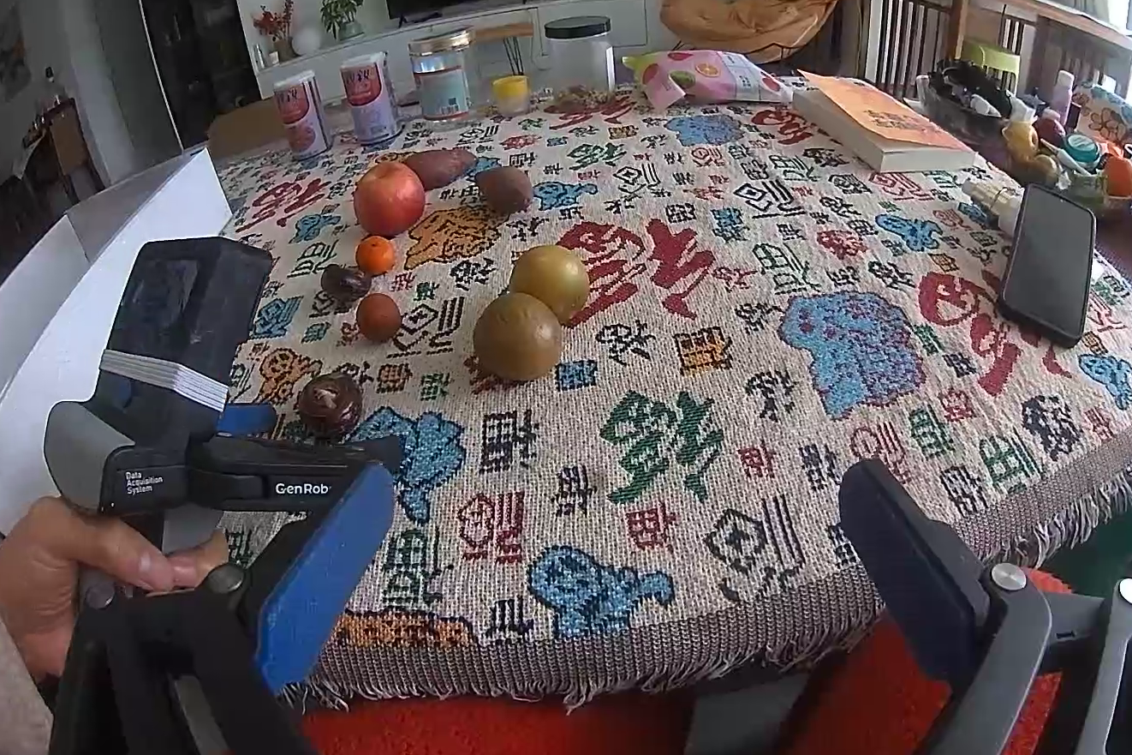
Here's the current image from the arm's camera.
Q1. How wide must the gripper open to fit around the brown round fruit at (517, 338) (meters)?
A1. 0.048 m

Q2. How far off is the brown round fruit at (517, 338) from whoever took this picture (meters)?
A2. I'd say 0.269 m.

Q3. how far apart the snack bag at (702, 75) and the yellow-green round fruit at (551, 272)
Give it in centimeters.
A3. It's about 42.7 cm.

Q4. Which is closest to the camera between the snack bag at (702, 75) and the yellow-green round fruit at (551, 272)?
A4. Pretty sure it's the yellow-green round fruit.

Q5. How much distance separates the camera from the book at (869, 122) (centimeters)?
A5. It's about 48.5 cm away.

